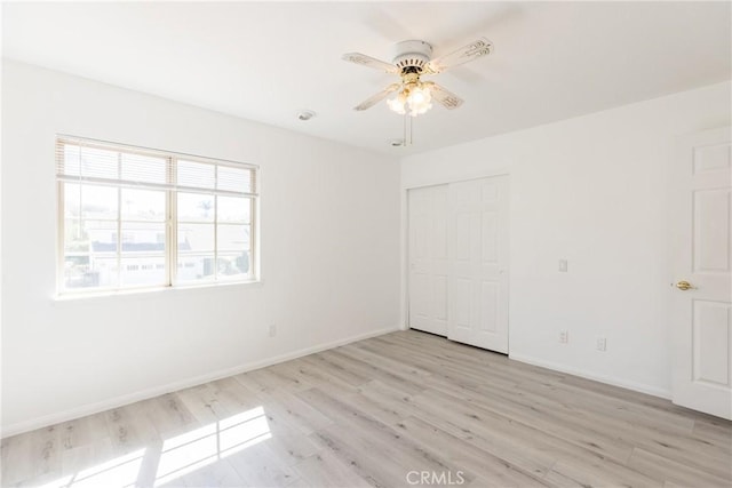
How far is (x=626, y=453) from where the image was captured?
2.14 metres

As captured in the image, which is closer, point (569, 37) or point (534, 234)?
point (569, 37)

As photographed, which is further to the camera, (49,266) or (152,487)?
(49,266)

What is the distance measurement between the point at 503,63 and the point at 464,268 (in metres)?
2.58

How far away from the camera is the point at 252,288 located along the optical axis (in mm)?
3531

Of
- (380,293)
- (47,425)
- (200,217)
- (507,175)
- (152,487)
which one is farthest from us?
(380,293)

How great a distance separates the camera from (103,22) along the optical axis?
192cm

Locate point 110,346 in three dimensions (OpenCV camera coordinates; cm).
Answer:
(-202, 81, 271)

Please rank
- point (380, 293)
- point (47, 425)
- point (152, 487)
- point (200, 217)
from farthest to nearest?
point (380, 293) > point (200, 217) > point (47, 425) > point (152, 487)

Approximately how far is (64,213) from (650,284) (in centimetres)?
480

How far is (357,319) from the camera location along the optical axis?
14.9ft

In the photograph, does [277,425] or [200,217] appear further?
[200,217]

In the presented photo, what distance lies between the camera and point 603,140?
3207mm

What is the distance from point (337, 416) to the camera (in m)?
2.59

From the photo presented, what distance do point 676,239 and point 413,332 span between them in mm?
3139

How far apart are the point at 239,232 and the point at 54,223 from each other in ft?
4.67

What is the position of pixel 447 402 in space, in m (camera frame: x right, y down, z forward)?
(0.67, 1.30, 2.80)

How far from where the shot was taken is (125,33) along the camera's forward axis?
203cm

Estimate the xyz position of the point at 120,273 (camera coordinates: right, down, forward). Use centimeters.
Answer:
(-204, 25, 285)

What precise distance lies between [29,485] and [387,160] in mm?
4459

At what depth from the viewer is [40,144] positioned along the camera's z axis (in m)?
2.44

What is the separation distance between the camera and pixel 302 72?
2.47 metres

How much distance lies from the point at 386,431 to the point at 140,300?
7.33 ft
